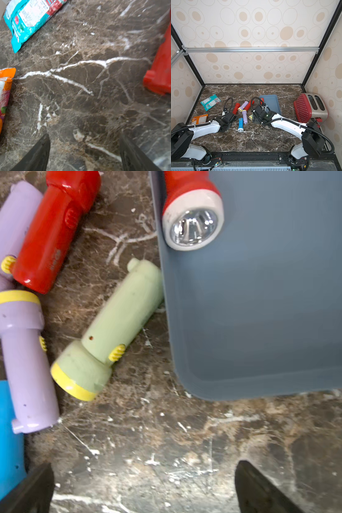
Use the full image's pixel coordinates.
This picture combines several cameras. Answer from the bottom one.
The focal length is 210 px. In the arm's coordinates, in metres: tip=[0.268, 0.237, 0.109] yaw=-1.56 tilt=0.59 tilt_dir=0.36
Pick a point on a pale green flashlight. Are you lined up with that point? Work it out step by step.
Pale green flashlight: at (111, 334)
Spot straight below the gripper: (169, 423)
Gap right in the image ~ -0.042 m
Gap up in the image ~ 0.072 m
Image right, in the arm's axes = (cos(yaw), sin(yaw)) = (cos(-1.56), sin(-1.56)) = (0.011, -1.000)
Image up, in the arm's axes = (-sin(yaw), cos(yaw)) = (1.000, 0.011)
Move = gap right * image right + gap up * image up = -0.042 * (0.011, -1.000) + 0.072 * (1.000, 0.011) = (0.072, 0.043) m
Target = tip + move = (0.268, 0.237) + (0.072, 0.043) = (0.340, 0.280) m
Distance to move = sqrt(0.072**2 + 0.043**2) = 0.084 m
Lined up (within 0.02 m)? 0.084 >= 0.02, so no
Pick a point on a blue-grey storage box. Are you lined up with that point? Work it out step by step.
Blue-grey storage box: at (297, 306)
Spot straight below the gripper: (169, 423)
Gap right in the image ~ 0.108 m
Gap up in the image ~ 0.097 m
Image right, in the arm's axes = (cos(yaw), sin(yaw)) = (cos(-1.56), sin(-1.56)) = (0.011, -1.000)
Image up, in the arm's axes = (-sin(yaw), cos(yaw)) = (1.000, 0.011)
Move = gap right * image right + gap up * image up = 0.108 * (0.011, -1.000) + 0.097 * (1.000, 0.011) = (0.098, -0.107) m
Target = tip + move = (0.268, 0.237) + (0.098, -0.107) = (0.366, 0.130) m
Distance to move = sqrt(0.098**2 + (-0.107)**2) = 0.145 m
Lined up (within 0.02 m)? 0.145 >= 0.02, so no
